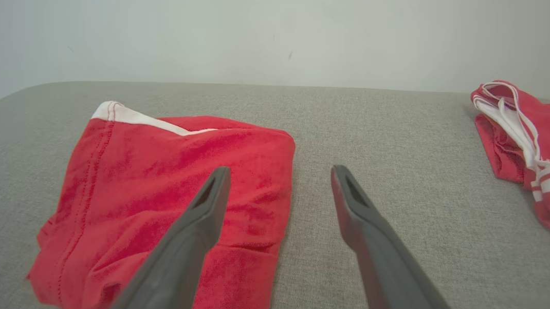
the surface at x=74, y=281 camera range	0.142 m
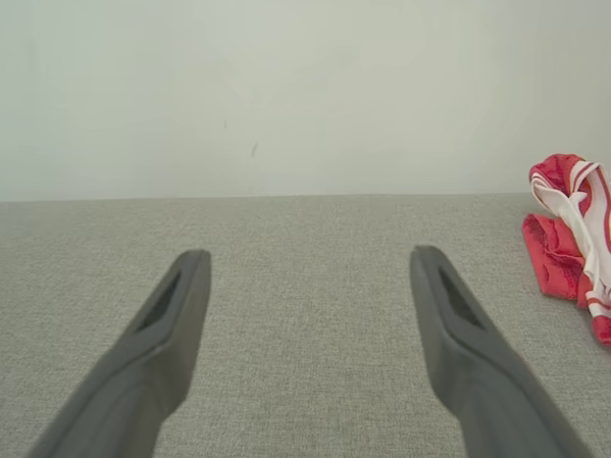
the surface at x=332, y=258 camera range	0.372 m
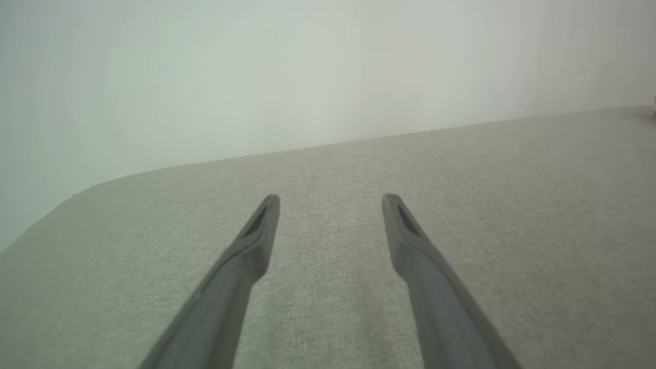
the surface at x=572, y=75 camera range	0.536 m
